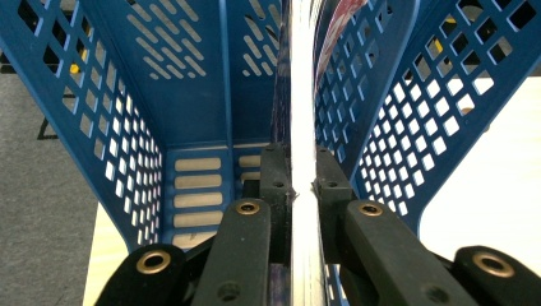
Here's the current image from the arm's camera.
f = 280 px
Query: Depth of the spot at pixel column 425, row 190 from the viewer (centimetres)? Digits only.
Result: 24.0
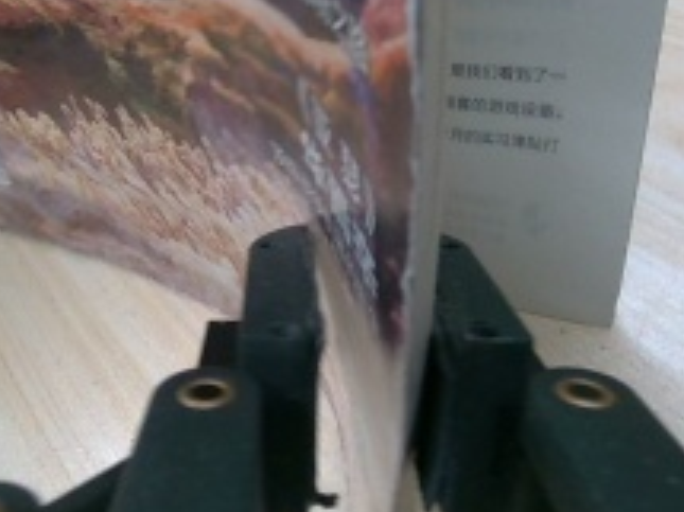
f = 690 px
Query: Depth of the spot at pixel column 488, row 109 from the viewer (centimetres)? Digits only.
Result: 12.1
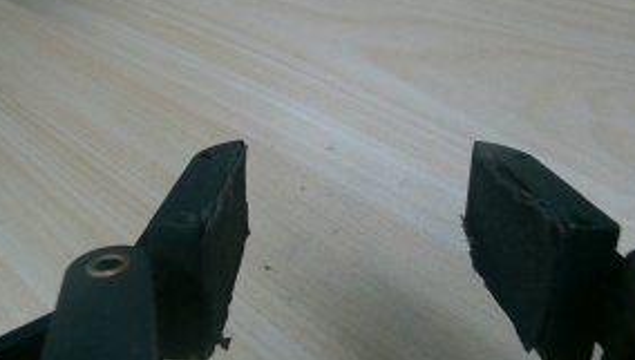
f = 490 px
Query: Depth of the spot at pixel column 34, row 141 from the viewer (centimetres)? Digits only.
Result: 19.0
